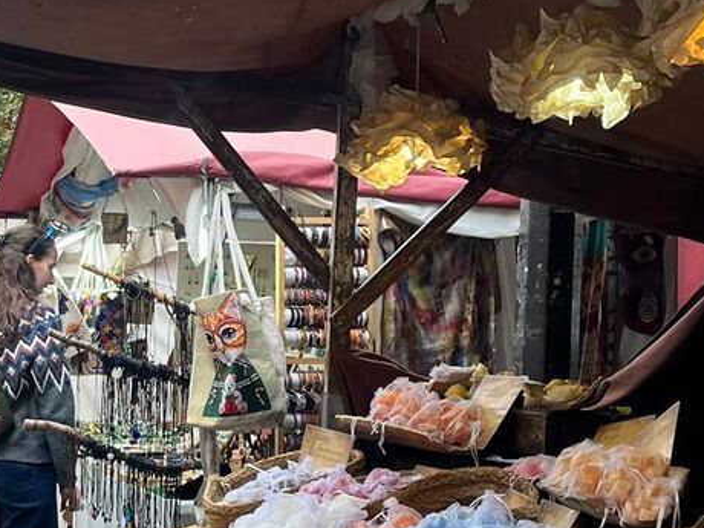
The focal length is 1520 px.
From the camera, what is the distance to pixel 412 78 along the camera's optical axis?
5.75 m

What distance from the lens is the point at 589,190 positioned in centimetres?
669

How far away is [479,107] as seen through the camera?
583 centimetres

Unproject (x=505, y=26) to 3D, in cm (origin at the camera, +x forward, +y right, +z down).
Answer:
(510, 49, -77)

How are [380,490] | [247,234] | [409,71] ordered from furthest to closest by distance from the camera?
[247,234], [409,71], [380,490]

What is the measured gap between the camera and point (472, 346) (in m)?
10.3

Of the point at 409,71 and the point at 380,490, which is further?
the point at 409,71

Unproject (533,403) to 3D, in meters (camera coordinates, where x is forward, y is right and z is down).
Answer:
(5.44, 0.63, 0.49)

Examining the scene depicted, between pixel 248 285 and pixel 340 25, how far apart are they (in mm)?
3014

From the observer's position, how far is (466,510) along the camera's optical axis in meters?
4.20

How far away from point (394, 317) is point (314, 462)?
5726 millimetres

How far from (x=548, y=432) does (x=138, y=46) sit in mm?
1919

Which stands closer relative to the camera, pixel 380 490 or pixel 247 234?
pixel 380 490

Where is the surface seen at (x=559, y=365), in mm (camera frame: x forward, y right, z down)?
(8874, 1165, 581)

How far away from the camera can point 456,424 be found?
5173 mm

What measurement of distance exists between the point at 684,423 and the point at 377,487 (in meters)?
2.61

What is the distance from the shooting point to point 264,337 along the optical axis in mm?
5599

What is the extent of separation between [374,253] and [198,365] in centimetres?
567

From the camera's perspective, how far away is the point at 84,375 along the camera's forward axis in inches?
295

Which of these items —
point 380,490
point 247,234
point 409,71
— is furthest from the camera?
point 247,234

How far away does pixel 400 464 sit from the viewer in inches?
216

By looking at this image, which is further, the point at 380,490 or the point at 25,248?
the point at 25,248

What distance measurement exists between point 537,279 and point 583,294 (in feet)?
0.97
